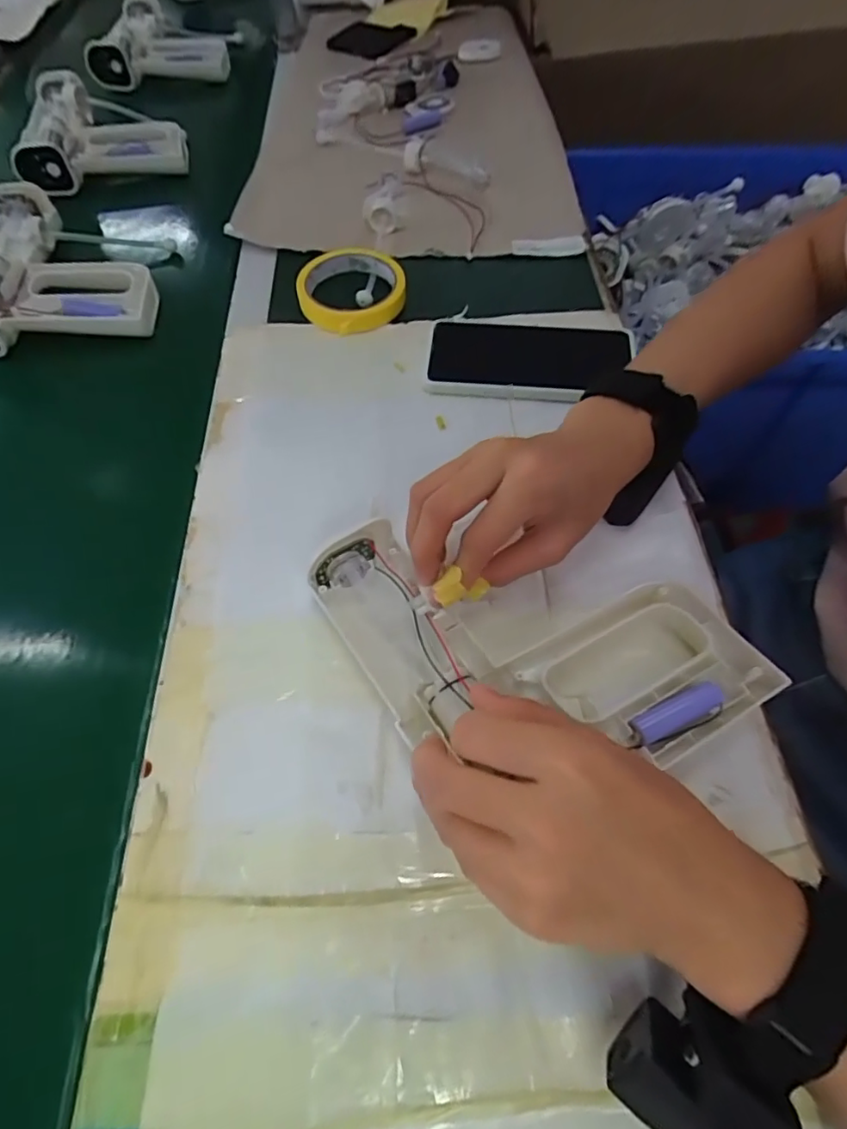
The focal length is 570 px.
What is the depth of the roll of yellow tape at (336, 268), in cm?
49.0
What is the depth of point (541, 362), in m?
0.441
